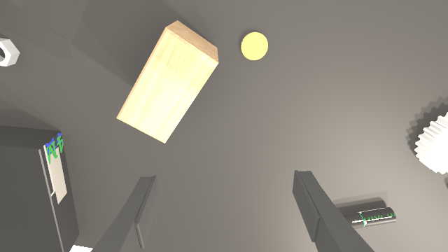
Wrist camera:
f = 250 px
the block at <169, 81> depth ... 13.1 cm
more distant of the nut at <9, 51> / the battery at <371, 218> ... the battery
